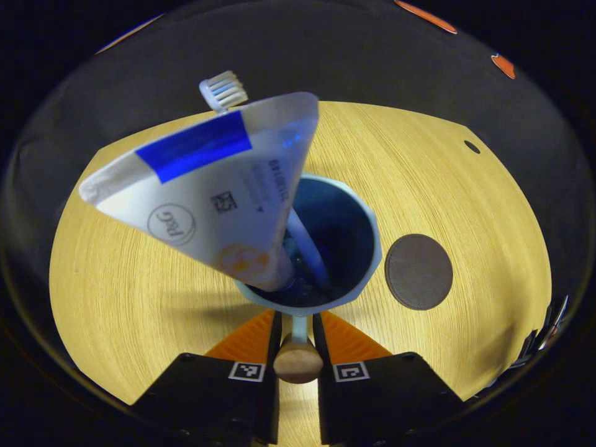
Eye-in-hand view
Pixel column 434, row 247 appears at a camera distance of 24.6 cm.
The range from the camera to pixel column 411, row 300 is 21.1 cm.
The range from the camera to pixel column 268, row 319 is 11.7 cm.
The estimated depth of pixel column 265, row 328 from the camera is 10.6 cm.
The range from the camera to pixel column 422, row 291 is 21.5 cm.
